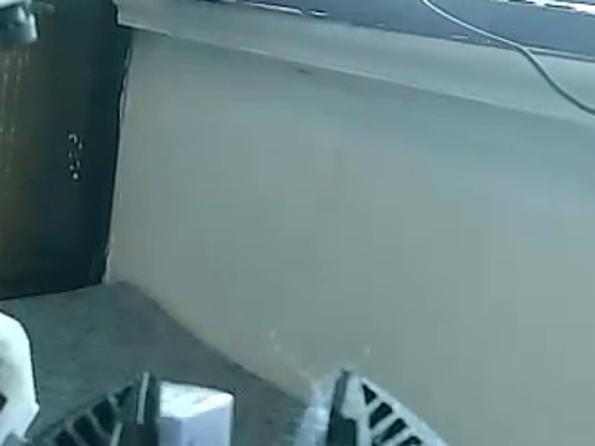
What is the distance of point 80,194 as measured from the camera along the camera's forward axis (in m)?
0.77

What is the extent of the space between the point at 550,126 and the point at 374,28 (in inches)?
4.70

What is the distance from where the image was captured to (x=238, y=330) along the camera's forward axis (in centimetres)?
66.4

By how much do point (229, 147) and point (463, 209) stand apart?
0.714 feet

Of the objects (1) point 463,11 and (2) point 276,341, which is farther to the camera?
(2) point 276,341

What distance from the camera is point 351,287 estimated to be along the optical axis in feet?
1.92

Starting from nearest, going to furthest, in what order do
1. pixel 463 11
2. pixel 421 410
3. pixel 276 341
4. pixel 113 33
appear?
pixel 463 11 < pixel 421 410 < pixel 276 341 < pixel 113 33

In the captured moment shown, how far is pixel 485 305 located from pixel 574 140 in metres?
0.11

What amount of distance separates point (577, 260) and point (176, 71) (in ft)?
1.22

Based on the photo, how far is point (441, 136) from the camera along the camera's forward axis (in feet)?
1.71

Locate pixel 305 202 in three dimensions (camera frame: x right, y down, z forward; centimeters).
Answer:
(0.6, -1.5, 60.9)

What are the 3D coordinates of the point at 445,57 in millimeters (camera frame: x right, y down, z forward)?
(83, -94, 479)

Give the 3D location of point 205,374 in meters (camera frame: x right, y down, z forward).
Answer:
(-0.070, 0.117, 0.623)

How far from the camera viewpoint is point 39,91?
2.352 feet

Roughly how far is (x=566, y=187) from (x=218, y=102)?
297 mm

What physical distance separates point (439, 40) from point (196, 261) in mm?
312

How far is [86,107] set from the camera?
2.449ft

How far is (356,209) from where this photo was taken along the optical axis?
576 mm

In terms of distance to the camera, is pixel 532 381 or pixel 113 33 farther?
pixel 113 33

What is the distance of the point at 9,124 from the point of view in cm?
70.8

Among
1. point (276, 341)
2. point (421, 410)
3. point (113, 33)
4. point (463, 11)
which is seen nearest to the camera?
point (463, 11)

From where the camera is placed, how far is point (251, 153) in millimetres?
643

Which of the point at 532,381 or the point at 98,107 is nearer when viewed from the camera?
the point at 532,381
